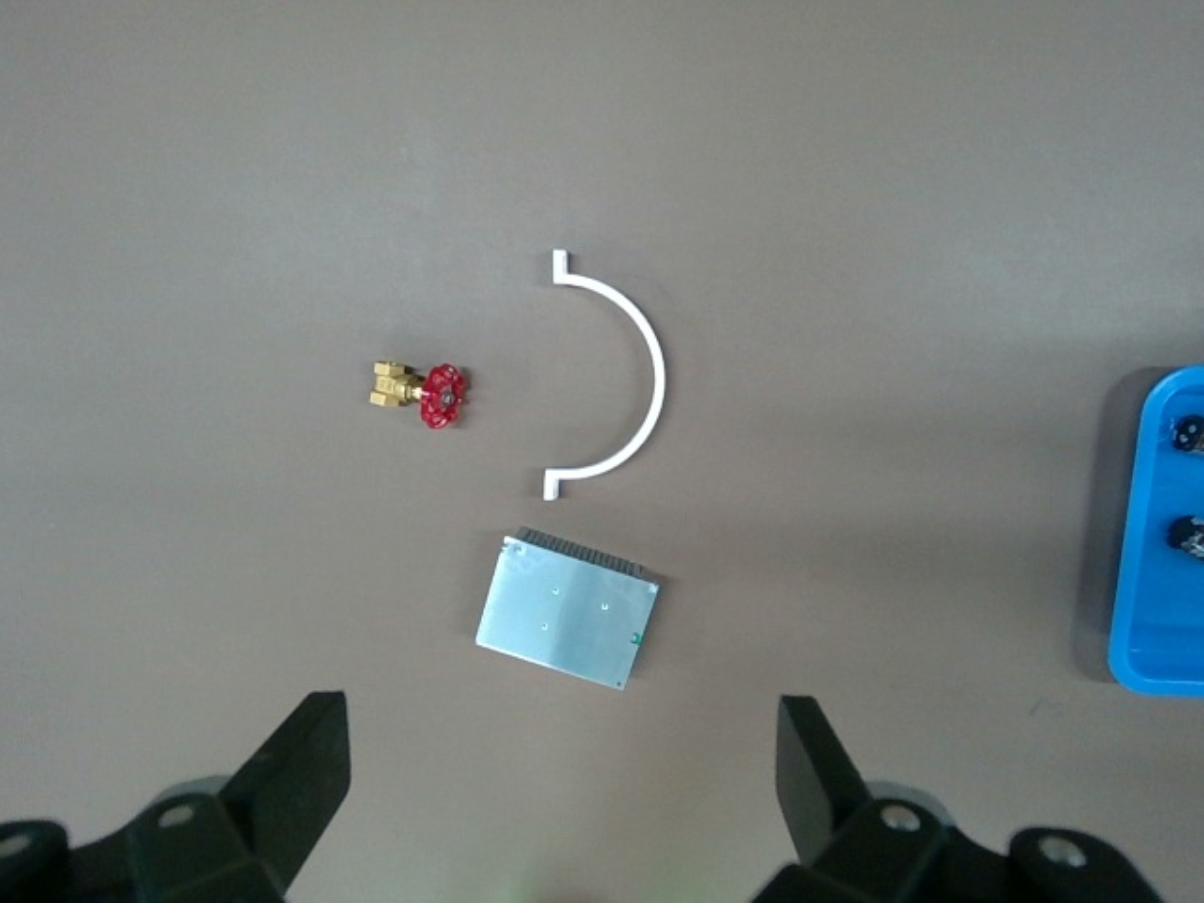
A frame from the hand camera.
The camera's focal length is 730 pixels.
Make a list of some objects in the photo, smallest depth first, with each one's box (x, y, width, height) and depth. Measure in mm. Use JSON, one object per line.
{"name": "white curved bracket", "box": [544, 250, 122, 250], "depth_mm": 586}
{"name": "silver metal box", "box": [476, 529, 184, 160], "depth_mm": 592}
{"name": "blue plastic tray", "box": [1108, 367, 96, 329], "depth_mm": 601}

